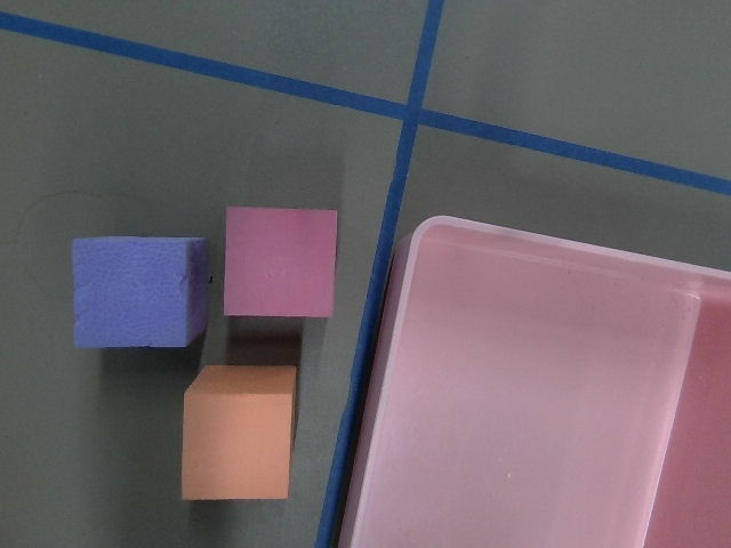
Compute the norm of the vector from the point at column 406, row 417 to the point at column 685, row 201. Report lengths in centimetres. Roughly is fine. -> 25 cm
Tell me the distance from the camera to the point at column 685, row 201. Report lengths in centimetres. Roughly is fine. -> 37 cm
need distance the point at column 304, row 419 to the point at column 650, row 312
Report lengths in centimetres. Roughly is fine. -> 25 cm
